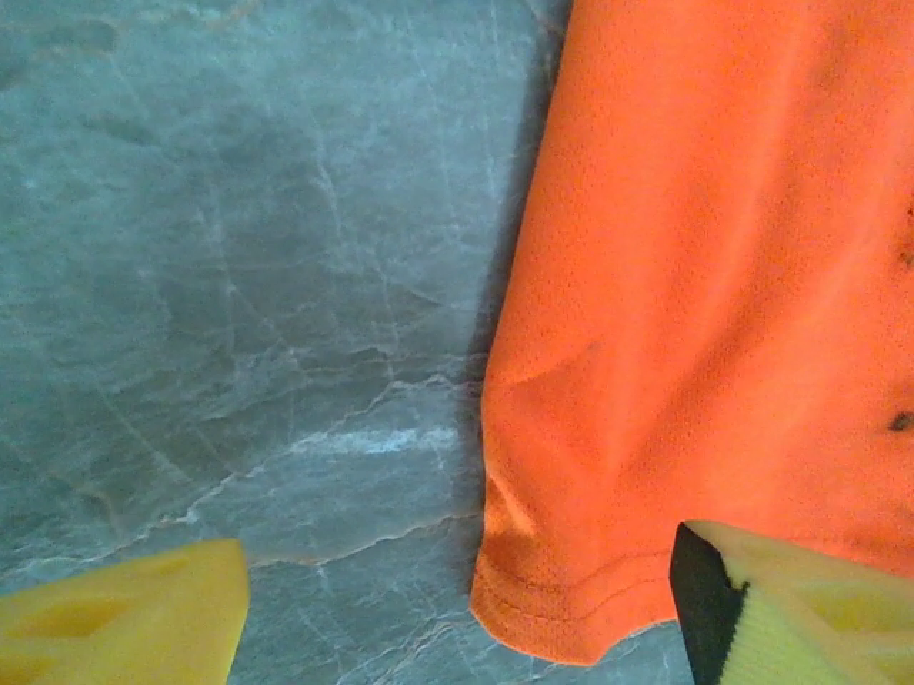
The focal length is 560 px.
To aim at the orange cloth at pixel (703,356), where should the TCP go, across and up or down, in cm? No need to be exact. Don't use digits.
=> six centimetres to the right; one centimetre up
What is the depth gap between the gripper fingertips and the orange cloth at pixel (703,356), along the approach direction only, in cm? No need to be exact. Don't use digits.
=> six centimetres
